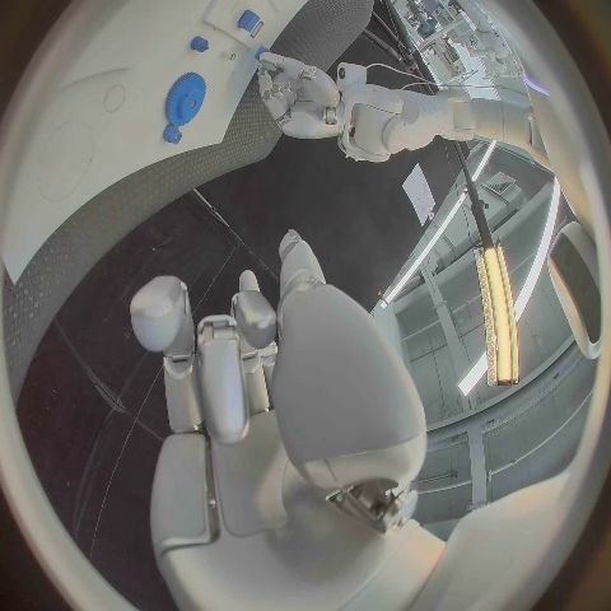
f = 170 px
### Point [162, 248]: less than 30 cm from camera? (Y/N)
N

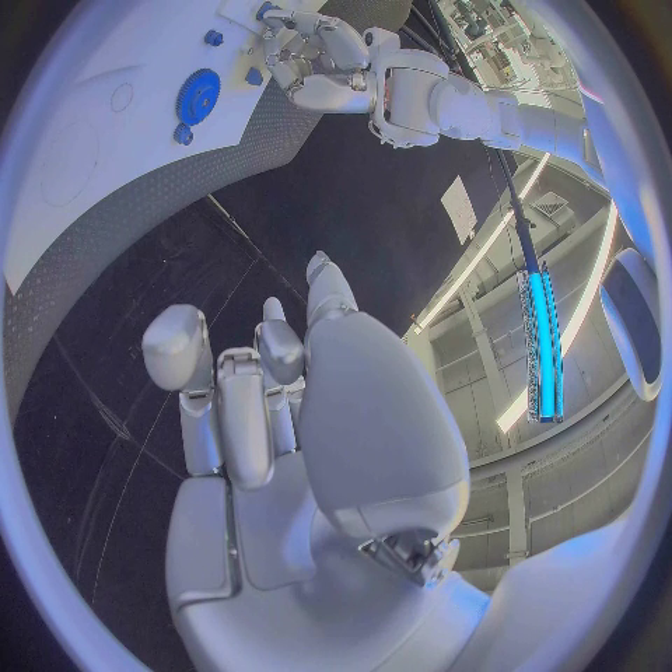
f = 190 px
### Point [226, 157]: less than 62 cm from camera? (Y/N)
Y

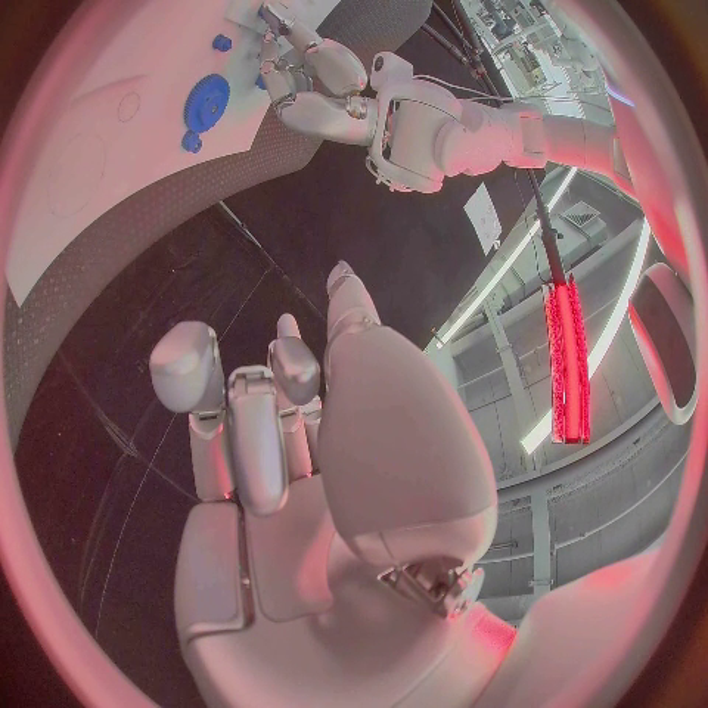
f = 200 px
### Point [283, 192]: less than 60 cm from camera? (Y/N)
N

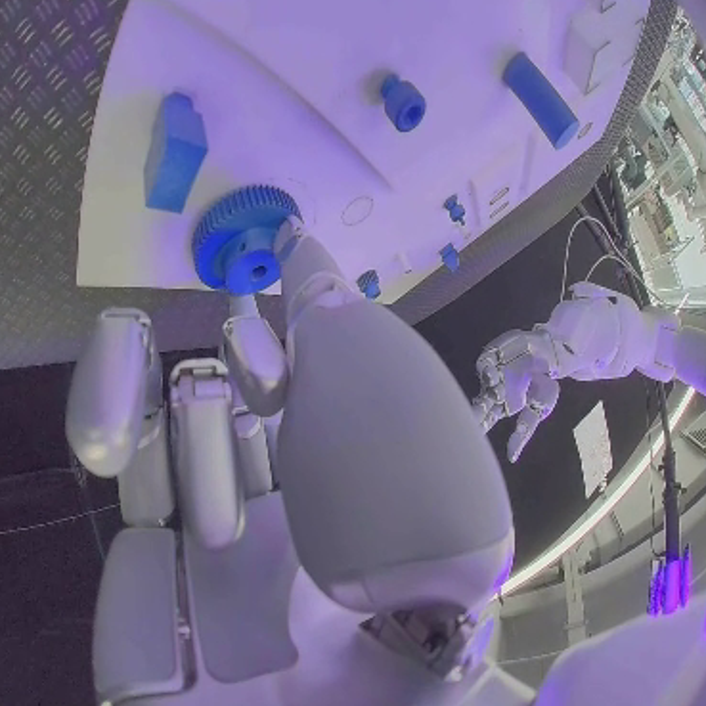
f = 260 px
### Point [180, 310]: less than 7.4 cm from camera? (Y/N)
N

